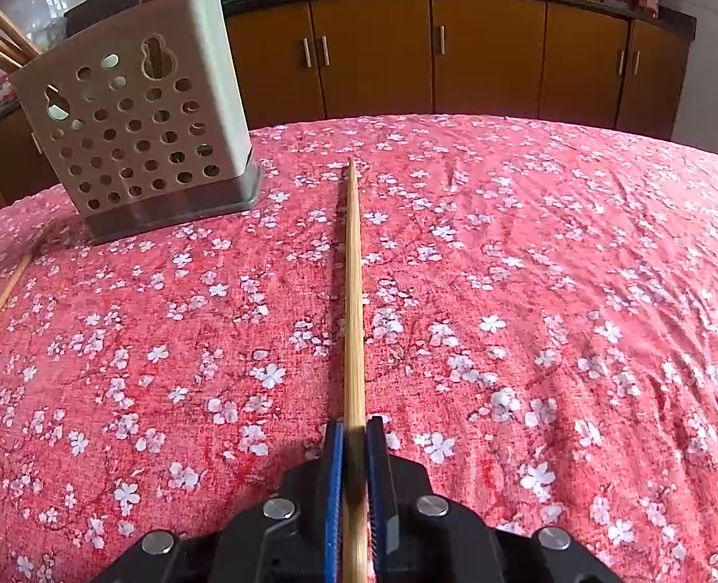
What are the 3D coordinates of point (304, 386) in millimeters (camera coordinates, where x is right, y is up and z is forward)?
(-20, -35, 144)

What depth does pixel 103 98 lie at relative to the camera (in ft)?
0.551

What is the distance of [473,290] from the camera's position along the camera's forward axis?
17.3 centimetres

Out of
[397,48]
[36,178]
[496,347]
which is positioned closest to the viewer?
[496,347]

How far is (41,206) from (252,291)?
0.336m

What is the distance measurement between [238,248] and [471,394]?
144 mm

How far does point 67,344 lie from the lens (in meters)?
0.170

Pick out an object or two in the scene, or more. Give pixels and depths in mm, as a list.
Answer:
- table [642,314]: 154 mm

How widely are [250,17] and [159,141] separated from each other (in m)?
1.150

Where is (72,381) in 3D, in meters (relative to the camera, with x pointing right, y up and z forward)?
(-0.140, -0.040, 0.152)

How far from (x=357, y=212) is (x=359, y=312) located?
0.075 m

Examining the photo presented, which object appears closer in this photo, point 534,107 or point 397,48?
point 397,48

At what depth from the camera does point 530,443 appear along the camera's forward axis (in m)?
0.119

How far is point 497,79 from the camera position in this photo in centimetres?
120.1

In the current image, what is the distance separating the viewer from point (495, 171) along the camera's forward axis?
0.254 meters

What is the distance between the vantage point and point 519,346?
5.84 inches

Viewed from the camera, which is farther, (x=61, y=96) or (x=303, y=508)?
(x=61, y=96)

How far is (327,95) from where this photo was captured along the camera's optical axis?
1233 millimetres
